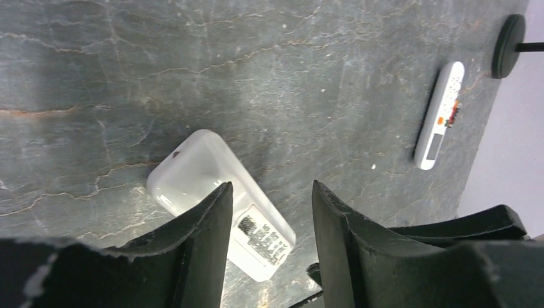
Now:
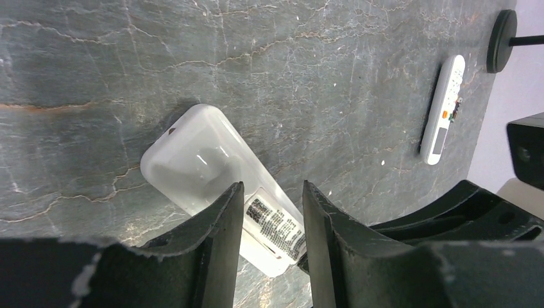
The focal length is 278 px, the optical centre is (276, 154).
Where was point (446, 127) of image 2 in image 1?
[442, 133]
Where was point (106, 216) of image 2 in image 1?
[89, 212]
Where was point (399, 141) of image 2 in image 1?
[392, 146]
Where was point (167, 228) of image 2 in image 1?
[149, 226]
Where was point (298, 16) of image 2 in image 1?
[285, 24]
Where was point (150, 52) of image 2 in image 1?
[133, 61]
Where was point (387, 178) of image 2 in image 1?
[378, 181]
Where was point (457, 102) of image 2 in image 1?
[456, 108]
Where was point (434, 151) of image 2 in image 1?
[428, 157]
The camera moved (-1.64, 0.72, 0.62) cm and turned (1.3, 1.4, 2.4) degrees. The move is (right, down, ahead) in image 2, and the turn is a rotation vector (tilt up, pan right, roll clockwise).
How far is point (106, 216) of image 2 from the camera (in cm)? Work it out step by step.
In image 1: (89, 212)
Lens distortion: small
Corrected for the turn = (89, 212) rotated by (-1.3, -1.4, -2.4) degrees = (81, 228)
Shift in x = 81 - 106 = -25 px
Pixels from centre = 81 - 276 = -195 px
Depth = (focal length · move right - pixels from centre · move ahead) / shift = (278 · (-1.64) - (-195) · 0.62) / (-25) = (-455.92 - (-120.9)) / (-25) = -335.02 / (-25) = 13.4 cm
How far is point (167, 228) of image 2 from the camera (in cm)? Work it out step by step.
In image 1: (149, 226)
Lens distortion: small
Corrected for the turn = (149, 226) rotated by (-1.3, -1.4, -2.4) degrees = (143, 239)
Shift in x = 143 - 167 = -24 px
Pixels from centre = 143 - 276 = -133 px
Depth = (focal length · move right - pixels from centre · move ahead) / shift = (278 · (-1.64) - (-133) · 0.62) / (-24) = (-455.92 - (-82.46)) / (-24) = -373.46 / (-24) = 15.6 cm
